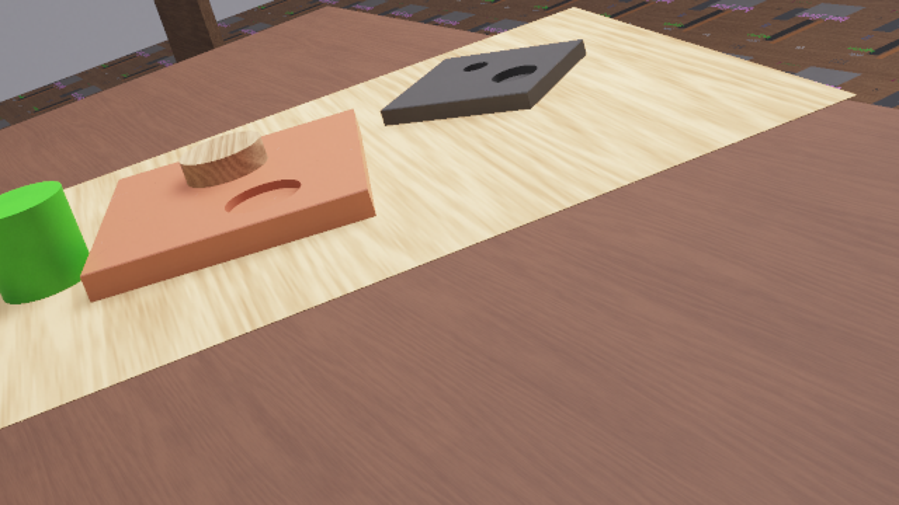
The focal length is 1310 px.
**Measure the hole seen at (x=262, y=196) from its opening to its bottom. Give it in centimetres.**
0.4

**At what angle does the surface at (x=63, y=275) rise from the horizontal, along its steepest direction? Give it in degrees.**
90

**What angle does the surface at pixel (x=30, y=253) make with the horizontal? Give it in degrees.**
90

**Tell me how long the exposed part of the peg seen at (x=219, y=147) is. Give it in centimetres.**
1.2

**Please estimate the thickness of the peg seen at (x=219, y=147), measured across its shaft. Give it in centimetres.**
4.0

